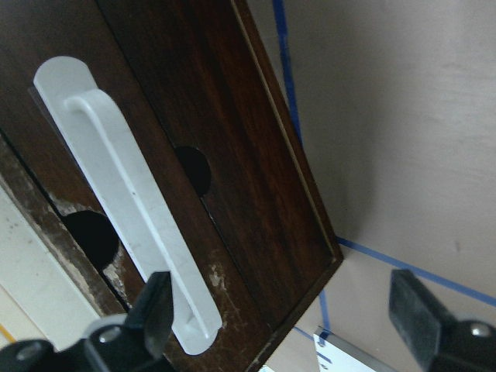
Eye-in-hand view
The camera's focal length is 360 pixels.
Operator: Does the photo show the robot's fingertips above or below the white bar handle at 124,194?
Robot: below
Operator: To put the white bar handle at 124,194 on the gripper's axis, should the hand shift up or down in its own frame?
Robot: up
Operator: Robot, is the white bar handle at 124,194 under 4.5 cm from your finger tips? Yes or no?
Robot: no
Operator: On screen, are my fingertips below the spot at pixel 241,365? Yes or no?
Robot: no
